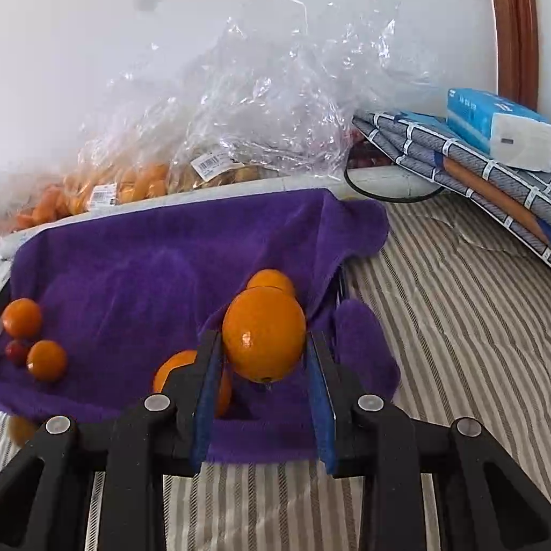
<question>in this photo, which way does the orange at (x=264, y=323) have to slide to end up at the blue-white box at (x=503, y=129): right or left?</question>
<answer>right</answer>
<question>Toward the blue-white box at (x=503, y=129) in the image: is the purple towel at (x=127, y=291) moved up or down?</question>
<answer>up</answer>
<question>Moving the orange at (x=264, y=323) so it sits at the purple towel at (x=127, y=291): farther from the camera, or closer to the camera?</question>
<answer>farther</answer>
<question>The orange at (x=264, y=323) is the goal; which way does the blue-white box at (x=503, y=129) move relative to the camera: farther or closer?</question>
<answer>closer</answer>
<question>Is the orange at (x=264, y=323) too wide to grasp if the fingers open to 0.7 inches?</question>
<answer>yes</answer>
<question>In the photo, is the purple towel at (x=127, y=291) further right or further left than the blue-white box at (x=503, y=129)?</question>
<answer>left</answer>
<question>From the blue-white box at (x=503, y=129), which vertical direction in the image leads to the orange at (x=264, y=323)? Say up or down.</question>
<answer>down</answer>
